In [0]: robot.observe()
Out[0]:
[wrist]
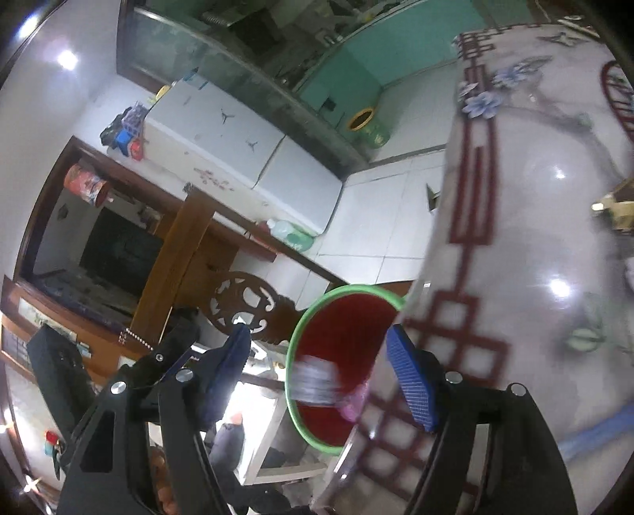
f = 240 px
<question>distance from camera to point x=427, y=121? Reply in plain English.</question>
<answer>The camera is 1.40 metres from point x=427, y=121.</answer>
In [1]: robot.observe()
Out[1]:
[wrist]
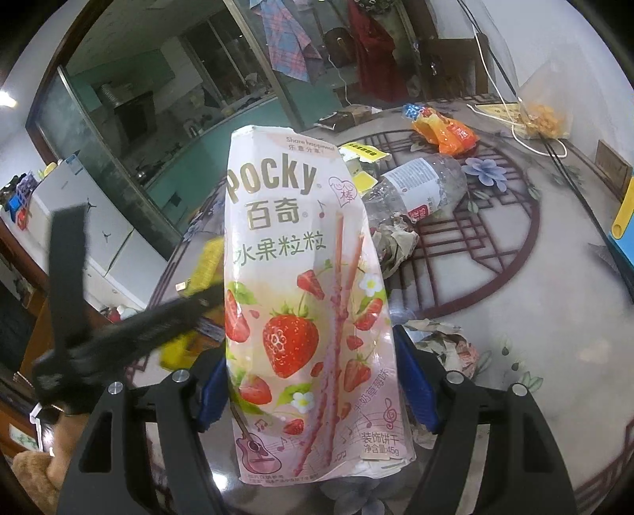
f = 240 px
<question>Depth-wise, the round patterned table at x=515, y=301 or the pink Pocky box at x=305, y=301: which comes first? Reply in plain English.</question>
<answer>It looks like the pink Pocky box is nearer.</answer>
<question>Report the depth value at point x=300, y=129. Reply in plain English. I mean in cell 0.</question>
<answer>1.53 metres, roughly.</answer>
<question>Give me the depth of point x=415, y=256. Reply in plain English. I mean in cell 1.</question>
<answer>About 0.23 metres from the camera.</answer>
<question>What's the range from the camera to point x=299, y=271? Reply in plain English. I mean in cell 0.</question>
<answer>Roughly 1.78 metres from the viewpoint.</answer>
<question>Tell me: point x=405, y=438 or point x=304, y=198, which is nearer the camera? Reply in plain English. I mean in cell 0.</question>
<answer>That's point x=405, y=438.</answer>
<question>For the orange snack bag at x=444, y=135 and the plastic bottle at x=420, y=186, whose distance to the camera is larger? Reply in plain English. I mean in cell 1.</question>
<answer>The farther one is the orange snack bag.</answer>
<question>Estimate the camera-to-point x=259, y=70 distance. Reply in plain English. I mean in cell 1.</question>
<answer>Point x=259, y=70 sits about 2.19 metres away.</answer>
